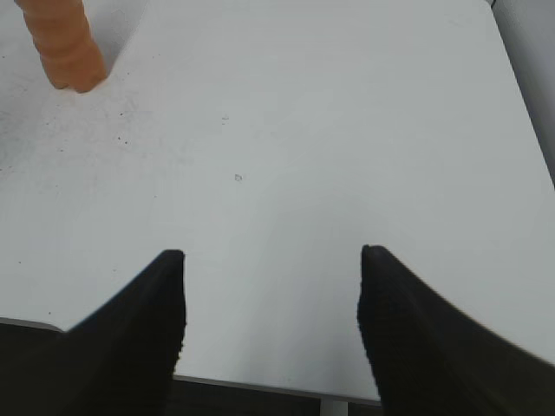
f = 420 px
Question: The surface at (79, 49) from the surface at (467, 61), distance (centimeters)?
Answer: 46.2 cm.

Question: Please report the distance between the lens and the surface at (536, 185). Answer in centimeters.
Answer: 43.9 cm.

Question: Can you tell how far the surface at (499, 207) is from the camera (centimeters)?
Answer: 41.9 cm.

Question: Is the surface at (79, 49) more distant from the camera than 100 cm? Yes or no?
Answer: No.

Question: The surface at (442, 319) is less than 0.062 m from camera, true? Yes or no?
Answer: No.

